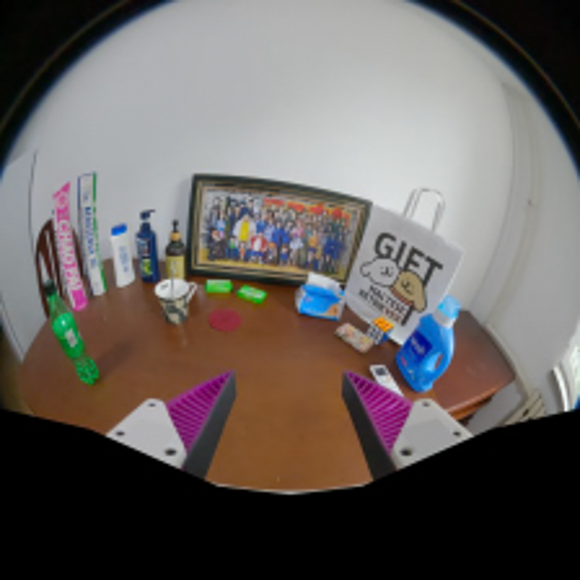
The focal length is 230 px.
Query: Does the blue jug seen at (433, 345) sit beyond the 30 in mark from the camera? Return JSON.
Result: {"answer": false}
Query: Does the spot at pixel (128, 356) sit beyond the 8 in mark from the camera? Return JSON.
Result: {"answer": true}
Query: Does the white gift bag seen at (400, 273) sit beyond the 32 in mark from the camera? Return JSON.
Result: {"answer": false}
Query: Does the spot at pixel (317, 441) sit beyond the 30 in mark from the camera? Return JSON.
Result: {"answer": false}
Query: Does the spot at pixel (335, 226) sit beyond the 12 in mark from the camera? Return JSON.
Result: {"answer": true}
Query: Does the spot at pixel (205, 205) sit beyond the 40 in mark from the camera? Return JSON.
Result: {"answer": false}
